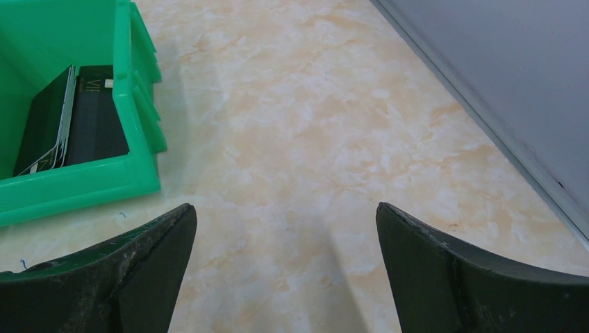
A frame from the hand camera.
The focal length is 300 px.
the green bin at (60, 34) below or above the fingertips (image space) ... above
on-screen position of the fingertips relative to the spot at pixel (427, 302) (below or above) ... above
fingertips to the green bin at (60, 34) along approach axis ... 17.8 centimeters
